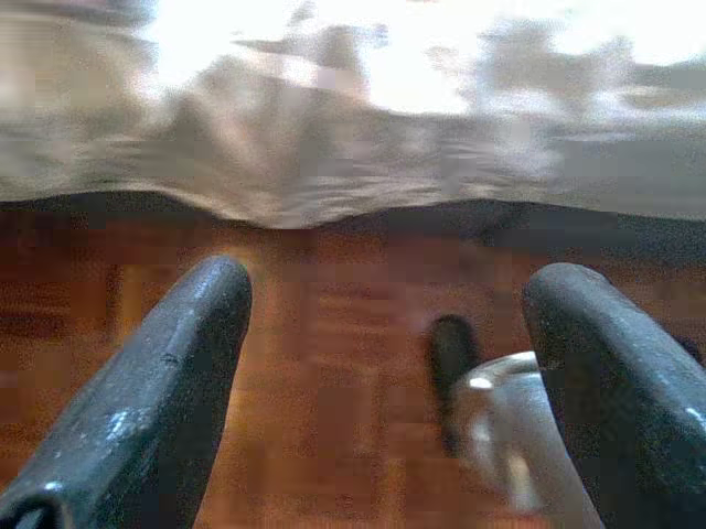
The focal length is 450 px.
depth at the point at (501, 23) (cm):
25.2
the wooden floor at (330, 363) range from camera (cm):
68.6
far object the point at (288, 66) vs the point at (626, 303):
point at (288, 66)
